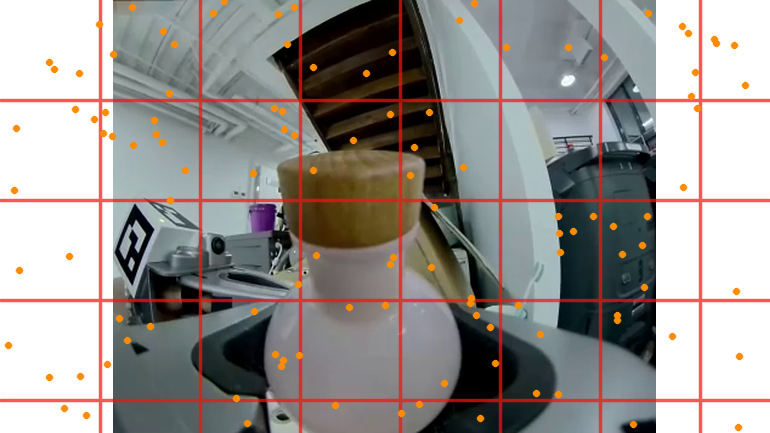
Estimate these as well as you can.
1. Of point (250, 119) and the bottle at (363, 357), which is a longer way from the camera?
Point (250, 119).
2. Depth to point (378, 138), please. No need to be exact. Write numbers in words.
One hundred ninety-four centimetres.
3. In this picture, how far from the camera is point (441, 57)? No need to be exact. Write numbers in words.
One hundred thirty centimetres.
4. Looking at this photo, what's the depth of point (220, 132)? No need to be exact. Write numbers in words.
One hundred seventy centimetres.
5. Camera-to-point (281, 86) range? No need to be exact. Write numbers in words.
One hundred forty-five centimetres.
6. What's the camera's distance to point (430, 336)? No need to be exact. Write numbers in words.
Seven centimetres.
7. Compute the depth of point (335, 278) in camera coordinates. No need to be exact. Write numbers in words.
Six centimetres.
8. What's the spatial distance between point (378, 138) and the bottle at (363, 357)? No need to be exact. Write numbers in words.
Two hundred nine centimetres.
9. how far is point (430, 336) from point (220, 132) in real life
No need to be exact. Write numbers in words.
Two hundred eighty-eight centimetres.
